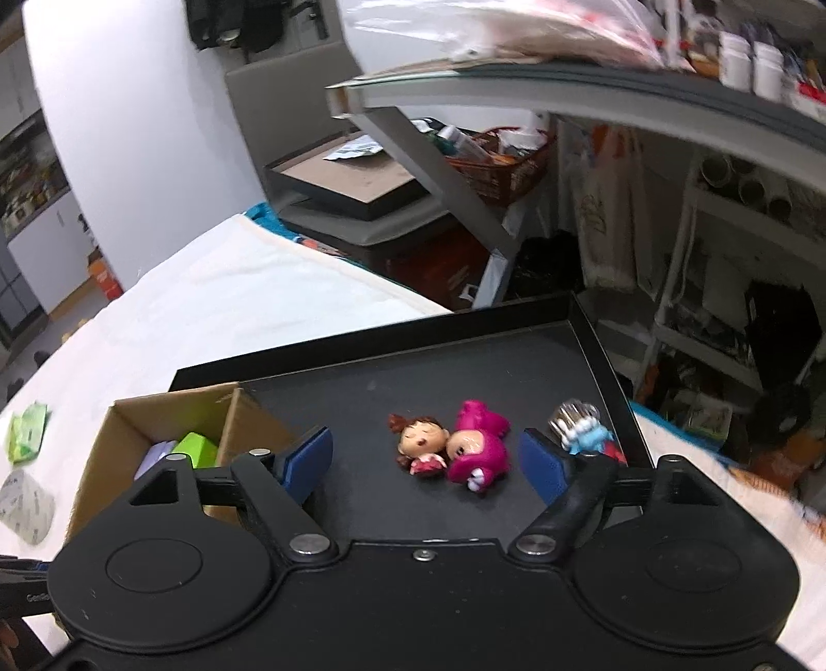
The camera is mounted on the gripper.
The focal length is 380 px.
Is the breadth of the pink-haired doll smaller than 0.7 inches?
No.
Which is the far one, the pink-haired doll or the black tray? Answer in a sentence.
The black tray lies farther out.
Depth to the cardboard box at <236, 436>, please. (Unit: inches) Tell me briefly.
7.9 inches, roughly.
